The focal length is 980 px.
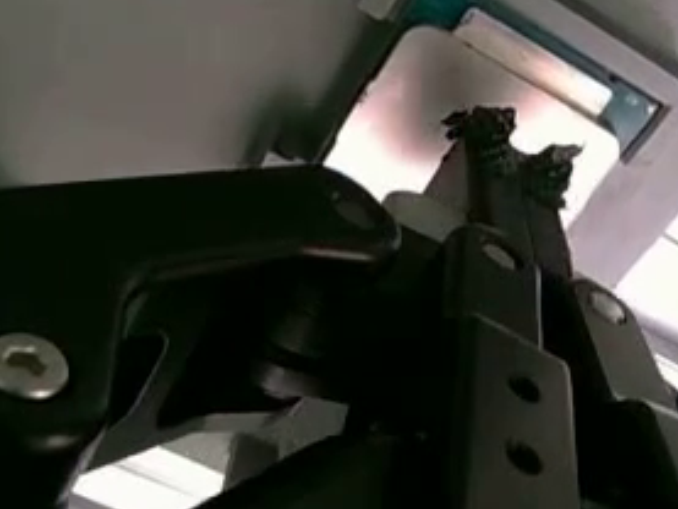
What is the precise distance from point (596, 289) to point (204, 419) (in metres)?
0.056

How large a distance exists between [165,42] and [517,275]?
87 mm

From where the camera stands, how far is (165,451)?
0.780 ft

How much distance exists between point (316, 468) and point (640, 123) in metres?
0.104

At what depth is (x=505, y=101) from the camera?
160mm

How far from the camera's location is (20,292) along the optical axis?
0.270 feet

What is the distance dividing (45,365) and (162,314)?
0.021 m

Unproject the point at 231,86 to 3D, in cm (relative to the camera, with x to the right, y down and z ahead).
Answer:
(-1.9, -3.0, 17.8)

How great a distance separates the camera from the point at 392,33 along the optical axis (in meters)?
0.159

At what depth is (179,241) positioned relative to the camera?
0.097 meters

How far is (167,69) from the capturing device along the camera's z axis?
177 millimetres

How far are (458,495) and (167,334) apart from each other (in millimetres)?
38

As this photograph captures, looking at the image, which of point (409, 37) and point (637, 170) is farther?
point (637, 170)

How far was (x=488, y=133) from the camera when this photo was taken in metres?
0.159

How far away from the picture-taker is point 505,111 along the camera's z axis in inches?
6.30

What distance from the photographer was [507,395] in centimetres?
8.9

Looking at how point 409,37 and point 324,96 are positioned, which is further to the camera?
point 324,96

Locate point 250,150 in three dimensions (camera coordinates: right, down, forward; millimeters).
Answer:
(-16, -19, 184)

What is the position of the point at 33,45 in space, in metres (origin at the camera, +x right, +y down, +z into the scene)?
(-0.054, -0.037, 0.177)
